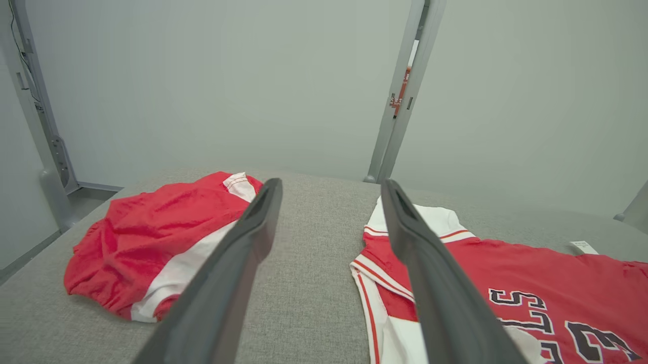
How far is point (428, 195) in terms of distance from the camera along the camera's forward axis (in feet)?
1.555

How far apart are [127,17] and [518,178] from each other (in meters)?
1.231

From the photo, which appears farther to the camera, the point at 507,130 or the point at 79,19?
the point at 507,130

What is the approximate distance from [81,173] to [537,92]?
1429 millimetres

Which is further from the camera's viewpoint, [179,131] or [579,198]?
[579,198]

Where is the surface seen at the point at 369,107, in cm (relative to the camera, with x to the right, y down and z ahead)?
(13.0, -19.3, 70.3)

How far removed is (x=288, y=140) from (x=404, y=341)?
24.25 inches

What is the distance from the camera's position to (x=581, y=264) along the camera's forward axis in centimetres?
33.9

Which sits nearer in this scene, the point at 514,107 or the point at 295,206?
the point at 295,206

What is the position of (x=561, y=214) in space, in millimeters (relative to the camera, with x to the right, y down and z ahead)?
(506, 84, 507)

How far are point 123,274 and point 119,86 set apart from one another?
27.53 inches

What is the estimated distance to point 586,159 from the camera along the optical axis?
786mm

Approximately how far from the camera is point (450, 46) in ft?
2.074

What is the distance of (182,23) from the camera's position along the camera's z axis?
59.4 cm

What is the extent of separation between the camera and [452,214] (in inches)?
14.97

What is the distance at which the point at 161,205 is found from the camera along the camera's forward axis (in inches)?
9.93

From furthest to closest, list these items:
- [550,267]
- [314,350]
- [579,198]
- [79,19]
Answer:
[579,198] → [79,19] → [550,267] → [314,350]

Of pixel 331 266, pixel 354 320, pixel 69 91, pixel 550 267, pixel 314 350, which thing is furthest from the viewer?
pixel 69 91

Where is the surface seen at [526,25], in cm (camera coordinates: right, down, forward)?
(52.3, -38.8, 61.0)

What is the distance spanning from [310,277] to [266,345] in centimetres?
7.6

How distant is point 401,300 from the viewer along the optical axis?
0.817 ft

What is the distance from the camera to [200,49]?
0.623 m

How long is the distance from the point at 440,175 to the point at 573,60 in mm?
475
